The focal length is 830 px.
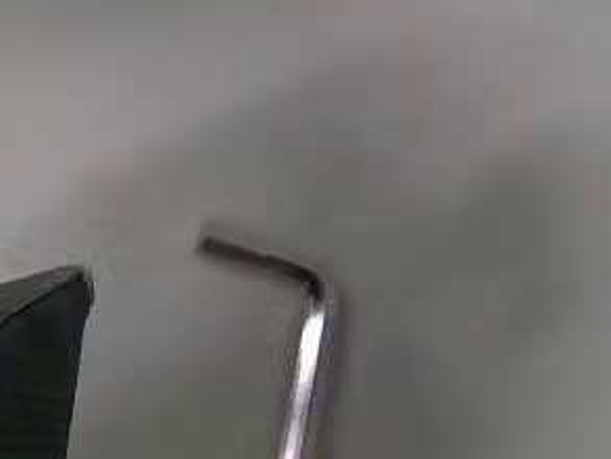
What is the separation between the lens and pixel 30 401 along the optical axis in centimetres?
7.8

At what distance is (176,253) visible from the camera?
14.1cm

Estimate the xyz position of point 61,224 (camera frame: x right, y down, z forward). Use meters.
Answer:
(-0.041, -0.001, 0.137)

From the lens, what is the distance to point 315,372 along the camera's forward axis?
5.54 inches

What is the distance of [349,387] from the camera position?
0.141 meters

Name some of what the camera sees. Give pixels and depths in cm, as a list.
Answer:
- loose hex key (288,428): 13.5 cm

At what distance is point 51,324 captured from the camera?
85mm

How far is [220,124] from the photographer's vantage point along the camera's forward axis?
153 millimetres

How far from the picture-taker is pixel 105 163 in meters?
0.144

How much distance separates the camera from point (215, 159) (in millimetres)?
150

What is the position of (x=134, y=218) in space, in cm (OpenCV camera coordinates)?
(-3.0, -0.2, 14.1)
